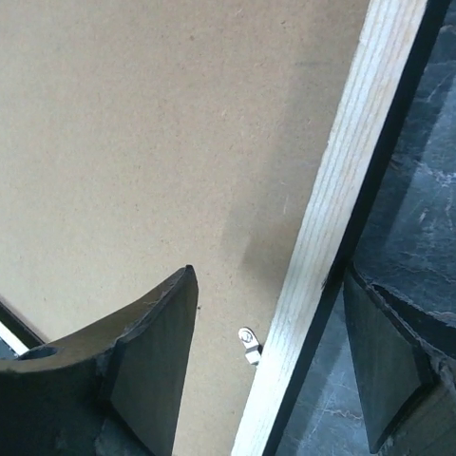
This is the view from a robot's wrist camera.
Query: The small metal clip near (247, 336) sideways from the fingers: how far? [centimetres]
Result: left by 1.0 cm
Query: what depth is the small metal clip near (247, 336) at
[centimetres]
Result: 18.3 cm
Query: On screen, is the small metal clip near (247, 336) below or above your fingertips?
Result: below
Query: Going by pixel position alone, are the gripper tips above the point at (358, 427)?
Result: yes
